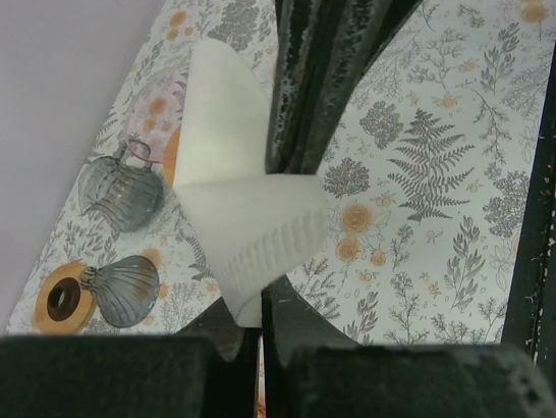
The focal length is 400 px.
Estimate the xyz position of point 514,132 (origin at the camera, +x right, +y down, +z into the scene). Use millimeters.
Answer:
(280, -91, 478)

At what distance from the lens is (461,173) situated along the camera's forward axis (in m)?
0.48

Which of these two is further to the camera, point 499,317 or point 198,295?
point 198,295

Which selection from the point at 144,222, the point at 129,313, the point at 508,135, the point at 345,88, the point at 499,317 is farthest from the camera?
the point at 144,222

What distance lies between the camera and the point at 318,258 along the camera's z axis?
19.95 inches

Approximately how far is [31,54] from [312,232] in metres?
0.73

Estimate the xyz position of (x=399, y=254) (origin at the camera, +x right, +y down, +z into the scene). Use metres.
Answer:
(0.142, 0.053, 0.471)

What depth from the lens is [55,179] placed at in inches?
27.63

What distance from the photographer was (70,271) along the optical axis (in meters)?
0.63

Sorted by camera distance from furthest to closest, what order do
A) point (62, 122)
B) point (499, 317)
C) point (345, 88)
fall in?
point (62, 122) → point (499, 317) → point (345, 88)

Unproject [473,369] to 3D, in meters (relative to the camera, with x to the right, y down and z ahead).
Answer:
(0.016, 0.013, 0.032)

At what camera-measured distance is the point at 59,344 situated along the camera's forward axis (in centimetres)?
3.3

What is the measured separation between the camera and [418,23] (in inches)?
23.06

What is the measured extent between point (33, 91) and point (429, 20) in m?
0.63

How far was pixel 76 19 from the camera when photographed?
0.69 metres

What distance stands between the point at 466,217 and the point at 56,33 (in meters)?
0.70

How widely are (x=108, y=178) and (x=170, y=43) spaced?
0.35m

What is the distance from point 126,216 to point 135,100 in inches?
10.70

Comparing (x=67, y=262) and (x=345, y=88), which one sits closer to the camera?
(x=345, y=88)

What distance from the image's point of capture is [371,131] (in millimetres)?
547

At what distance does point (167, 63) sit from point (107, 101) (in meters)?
0.14

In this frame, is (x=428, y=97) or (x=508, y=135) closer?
(x=508, y=135)

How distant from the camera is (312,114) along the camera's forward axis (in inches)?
3.12
